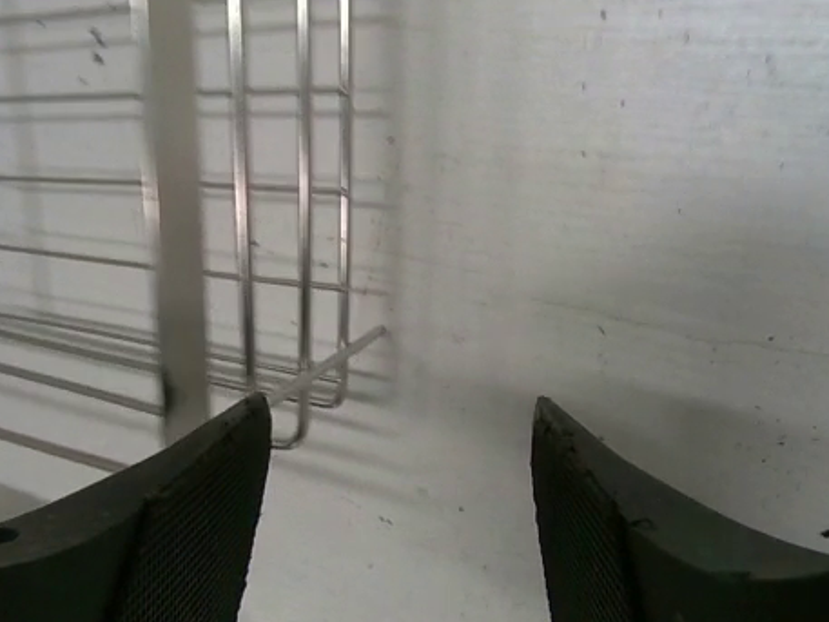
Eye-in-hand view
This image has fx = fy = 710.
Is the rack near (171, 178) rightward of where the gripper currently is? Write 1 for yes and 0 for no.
0
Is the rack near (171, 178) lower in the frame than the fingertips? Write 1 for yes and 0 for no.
0
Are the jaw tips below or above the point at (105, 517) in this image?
above
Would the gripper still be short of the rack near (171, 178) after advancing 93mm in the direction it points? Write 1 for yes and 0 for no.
1
